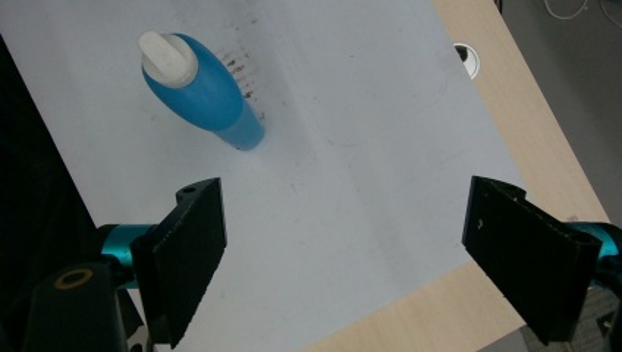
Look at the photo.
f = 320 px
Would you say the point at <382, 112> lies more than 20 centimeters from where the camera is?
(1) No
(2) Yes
2
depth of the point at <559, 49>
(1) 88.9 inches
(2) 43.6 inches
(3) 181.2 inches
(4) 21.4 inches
2
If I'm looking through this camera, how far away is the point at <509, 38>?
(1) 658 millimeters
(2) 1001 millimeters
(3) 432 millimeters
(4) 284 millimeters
3
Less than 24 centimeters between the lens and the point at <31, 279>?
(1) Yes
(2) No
2
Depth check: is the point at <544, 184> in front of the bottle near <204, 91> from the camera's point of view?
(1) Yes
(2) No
2
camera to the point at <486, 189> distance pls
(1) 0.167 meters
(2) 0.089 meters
2
